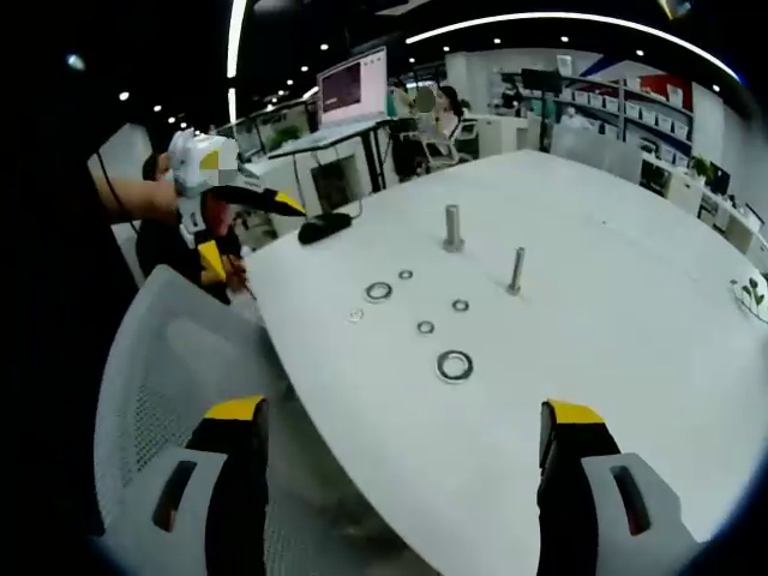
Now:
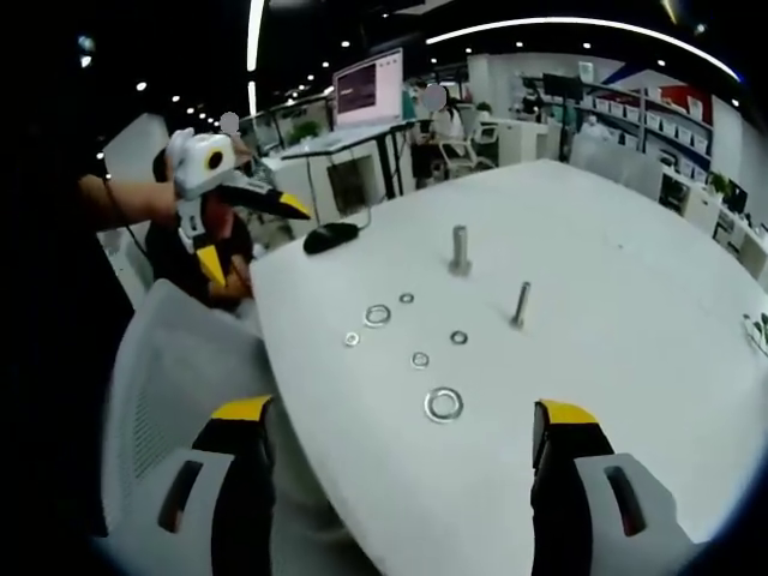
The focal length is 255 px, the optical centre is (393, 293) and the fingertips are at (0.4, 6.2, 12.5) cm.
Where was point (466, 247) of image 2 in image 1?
[458, 225]
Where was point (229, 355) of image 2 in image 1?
[233, 343]
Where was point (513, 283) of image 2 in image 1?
[507, 253]
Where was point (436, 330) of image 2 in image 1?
[437, 300]
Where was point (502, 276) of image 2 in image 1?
[494, 251]
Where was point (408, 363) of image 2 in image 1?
[414, 331]
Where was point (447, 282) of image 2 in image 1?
[442, 259]
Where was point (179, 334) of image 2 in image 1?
[182, 322]
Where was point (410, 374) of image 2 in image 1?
[416, 341]
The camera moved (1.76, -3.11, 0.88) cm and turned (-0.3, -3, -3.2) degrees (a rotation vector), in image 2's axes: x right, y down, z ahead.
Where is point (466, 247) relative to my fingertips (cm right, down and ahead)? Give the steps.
In image 1: (458, 225)
Lens distortion: too large to triangulate
Depth ~ 32.3 cm
Right of the camera ~ 9.6 cm
Down from the camera ~ -6.0 cm
Offset = (right, down, depth) - fingertips = (9.6, -6.0, 32.3) - (0.4, 6.2, 12.5) = (9.2, -12.2, 19.8) cm
Between the fingers? no
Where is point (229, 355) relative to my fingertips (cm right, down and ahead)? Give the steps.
In image 1: (233, 343)
Lens distortion: too large to triangulate
Depth ~ 25.8 cm
Right of the camera ~ -20.0 cm
Down from the camera ~ 7.7 cm
Offset = (right, down, depth) - fingertips = (-20.0, 7.7, 25.8) - (0.4, 6.2, 12.5) = (-20.4, 1.5, 13.3) cm
Between the fingers? no
